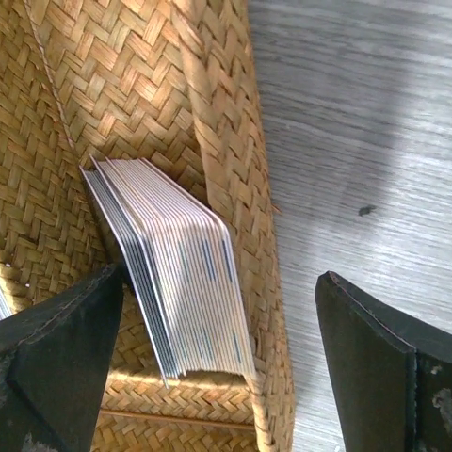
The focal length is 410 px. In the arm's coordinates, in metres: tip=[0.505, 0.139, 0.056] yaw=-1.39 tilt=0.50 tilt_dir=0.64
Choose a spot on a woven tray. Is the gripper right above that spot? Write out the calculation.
Woven tray: at (38, 84)
Going straight down, the gripper lands at: (219, 273)
Error right in the picture: about -0.077 m
Error up in the picture: about 0.062 m
Picture right, in the arm's axes = (cos(yaw), sin(yaw)) = (cos(-1.39), sin(-1.39)) = (0.180, -0.984)
Picture up, in the arm's axes = (-sin(yaw), cos(yaw)) = (0.984, 0.180)
Move = error right * picture right + error up * picture up = -0.077 * (0.180, -0.984) + 0.062 * (0.984, 0.180) = (0.047, 0.087) m
Goal = tip + move = (0.505, 0.139) + (0.047, 0.087) = (0.552, 0.226) m
Distance to move = sqrt(0.047^2 + 0.087^2) = 0.099 m
Lined up (within 0.02 m)? 0.099 >= 0.02, so no
